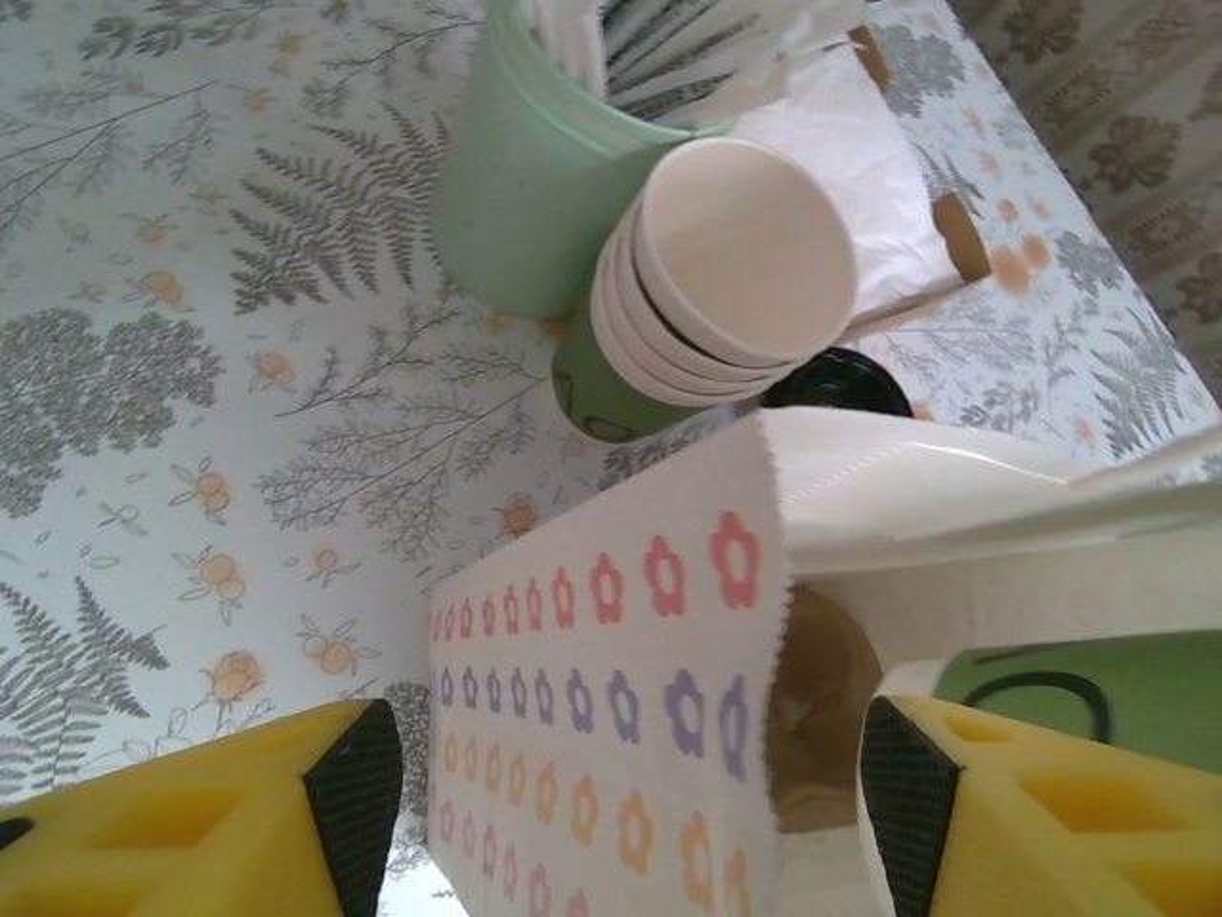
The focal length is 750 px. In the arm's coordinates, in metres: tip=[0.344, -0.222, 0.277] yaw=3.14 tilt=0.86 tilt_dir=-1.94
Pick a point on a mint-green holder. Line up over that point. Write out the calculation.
Mint-green holder: at (545, 167)
Going straight down, the gripper lands at: (402, 722)
Gap right in the picture ≈ 0.024 m
Gap up in the picture ≈ 0.204 m
Picture right, in the arm's axes = (cos(yaw), sin(yaw)) = (cos(3.14), sin(3.14)) = (-1.000, 0.002)
Picture up, in the arm's axes = (-sin(yaw), cos(yaw)) = (-0.002, -1.000)
Move = gap right × picture right + gap up × picture up = 0.024 × (-1.000, 0.002) + 0.204 × (-0.002, -1.000) = (-0.024, -0.204) m
New position = tip + move = (0.344, -0.222) + (-0.024, -0.204) = (0.320, -0.426) m
Length of the move = √((-0.024)² + (-0.204)²) = 0.205 m
Lined up already (within 0.02 m)? 0.205 ≥ 0.02, so no
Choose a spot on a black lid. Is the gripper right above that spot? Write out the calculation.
Black lid: at (846, 381)
Going straight down, the gripper lands at: (402, 722)
Gap right in the picture ≈ 0.234 m
Gap up in the picture ≈ 0.185 m
Picture right, in the arm's axes = (cos(yaw), sin(yaw)) = (cos(3.14), sin(3.14)) = (-1.000, 0.002)
Picture up, in the arm's axes = (-sin(yaw), cos(yaw)) = (-0.002, -1.000)
Move = gap right × picture right + gap up × picture up = 0.234 × (-1.000, 0.002) + 0.185 × (-0.002, -1.000) = (-0.234, -0.185) m
New position = tip + move = (0.344, -0.222) + (-0.234, -0.185) = (0.110, -0.407) m
Length of the move = √((-0.234)² + (-0.185)²) = 0.298 m
Lined up (within 0.02 m)? 0.298 ≥ 0.02, so no
